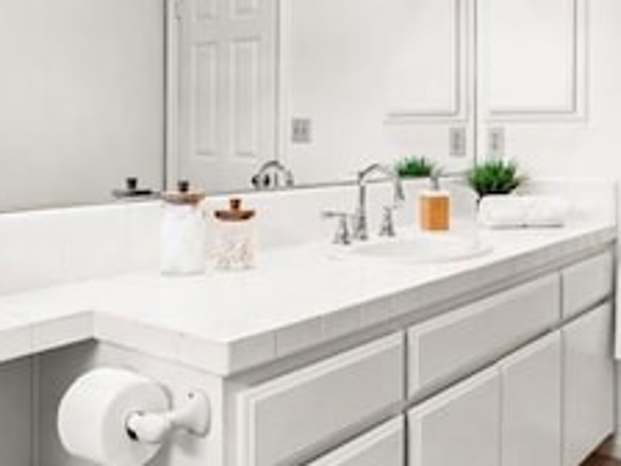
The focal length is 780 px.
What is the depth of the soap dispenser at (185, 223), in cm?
163.4
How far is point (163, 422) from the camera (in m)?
1.15
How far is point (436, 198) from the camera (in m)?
2.41
